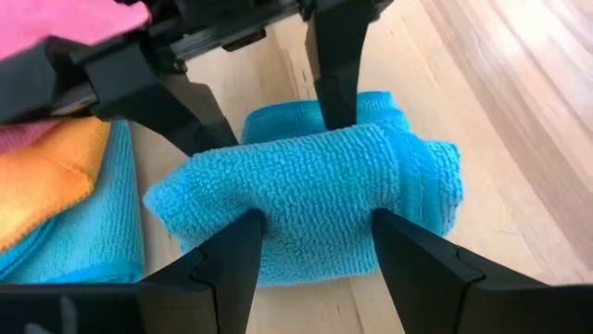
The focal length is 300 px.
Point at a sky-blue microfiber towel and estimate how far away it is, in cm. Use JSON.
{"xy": [306, 200], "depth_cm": 10.4}
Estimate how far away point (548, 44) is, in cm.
20.9
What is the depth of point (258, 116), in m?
0.170
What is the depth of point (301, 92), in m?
0.200
